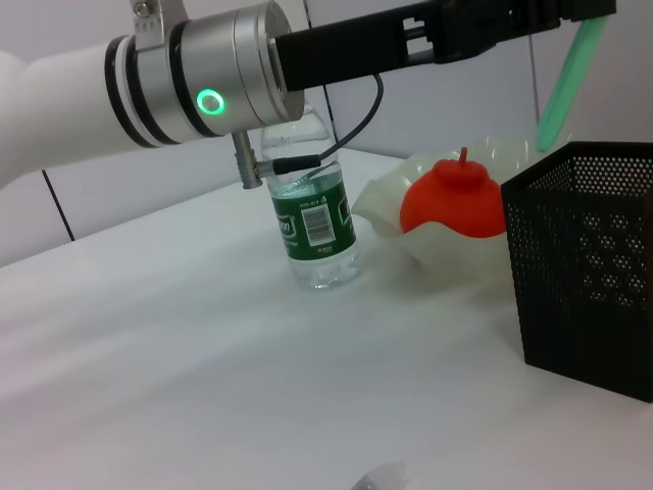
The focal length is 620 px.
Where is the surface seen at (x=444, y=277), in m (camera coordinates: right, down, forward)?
(0.086, 0.024, 0.478)

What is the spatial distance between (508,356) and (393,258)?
183 mm

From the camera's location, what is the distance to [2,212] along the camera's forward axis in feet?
2.534

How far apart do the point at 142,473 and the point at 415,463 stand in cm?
15.4

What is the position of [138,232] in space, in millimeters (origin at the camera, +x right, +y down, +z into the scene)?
(-245, -18, 781)

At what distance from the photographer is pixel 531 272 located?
324 millimetres

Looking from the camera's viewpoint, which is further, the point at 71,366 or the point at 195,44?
the point at 71,366

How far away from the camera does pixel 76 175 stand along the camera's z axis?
80.6cm

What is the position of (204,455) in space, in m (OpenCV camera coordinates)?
(-0.072, 0.117, 0.348)

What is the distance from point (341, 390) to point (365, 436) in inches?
1.85

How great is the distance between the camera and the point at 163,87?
315mm

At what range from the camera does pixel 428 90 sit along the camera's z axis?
72.8 centimetres

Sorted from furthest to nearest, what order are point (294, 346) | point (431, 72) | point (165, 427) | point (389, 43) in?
1. point (431, 72)
2. point (294, 346)
3. point (165, 427)
4. point (389, 43)

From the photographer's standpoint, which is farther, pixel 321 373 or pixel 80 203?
pixel 80 203

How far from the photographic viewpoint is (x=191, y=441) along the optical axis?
1.191 feet

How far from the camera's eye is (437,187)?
49.4 cm

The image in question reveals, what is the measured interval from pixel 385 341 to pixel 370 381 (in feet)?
0.145

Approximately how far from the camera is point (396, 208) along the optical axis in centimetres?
54.5

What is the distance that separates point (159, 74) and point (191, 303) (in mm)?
270

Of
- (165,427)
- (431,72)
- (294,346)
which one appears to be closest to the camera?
(165,427)

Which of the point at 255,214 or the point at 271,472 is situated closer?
the point at 271,472

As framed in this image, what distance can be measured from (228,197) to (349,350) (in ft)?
1.542

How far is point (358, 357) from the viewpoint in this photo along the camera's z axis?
0.404 metres
